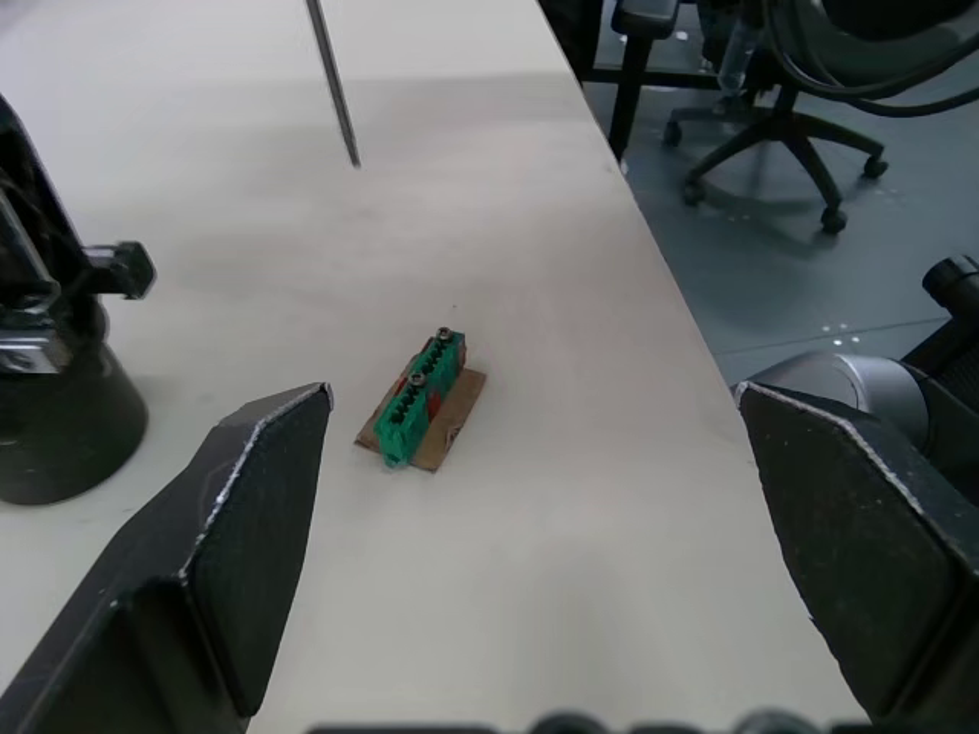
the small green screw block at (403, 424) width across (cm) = 1.5
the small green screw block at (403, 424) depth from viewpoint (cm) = 17.5
